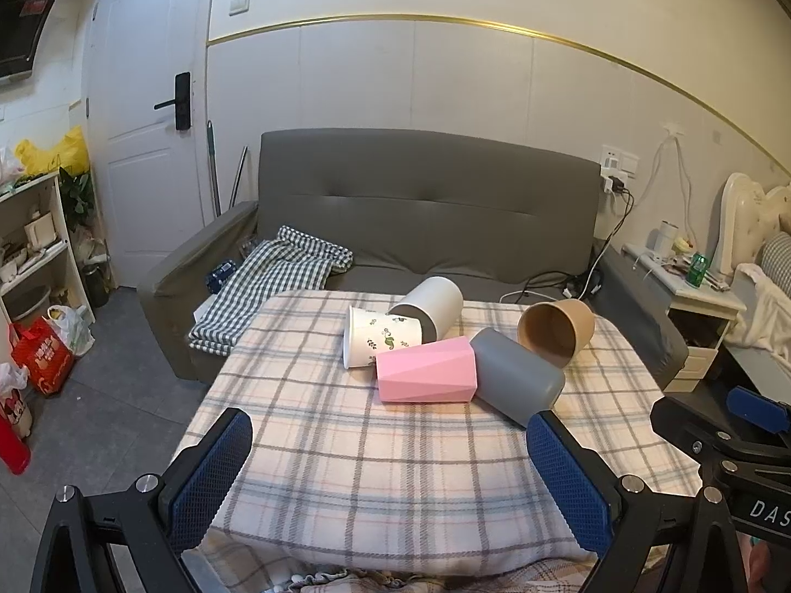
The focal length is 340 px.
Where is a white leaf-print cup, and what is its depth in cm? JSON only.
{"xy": [382, 336], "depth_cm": 35.5}
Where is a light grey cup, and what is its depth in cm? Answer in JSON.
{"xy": [431, 305], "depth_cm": 39.1}
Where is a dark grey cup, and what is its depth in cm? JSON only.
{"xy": [516, 384], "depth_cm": 29.9}
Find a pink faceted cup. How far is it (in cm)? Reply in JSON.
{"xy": [426, 370], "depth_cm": 31.5}
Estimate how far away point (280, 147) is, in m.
0.981
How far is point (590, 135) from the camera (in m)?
0.890
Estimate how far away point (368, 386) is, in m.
0.362
